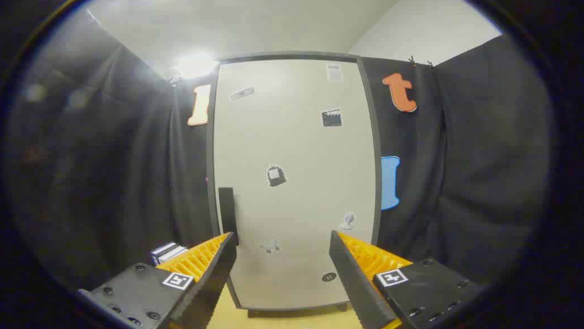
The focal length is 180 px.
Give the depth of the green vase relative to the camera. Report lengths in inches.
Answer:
green vase not visible
Distance between point (x=166, y=178) and point (x=196, y=73) please
Report lengths in inches.
Answer:
33.7 inches
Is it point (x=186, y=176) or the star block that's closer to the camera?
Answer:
not in the image
What distance is the black upright handle from the camera at, in inches?
Answer:
12.9 inches
How much distance separates the camera from point (x=428, y=237), in inches?
Answer:
32.5 inches
What's the distance to the tall white shoe cabinet from the camera position, in inches?
Answer:
14.2 inches
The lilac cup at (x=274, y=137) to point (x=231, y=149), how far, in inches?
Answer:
not in this picture
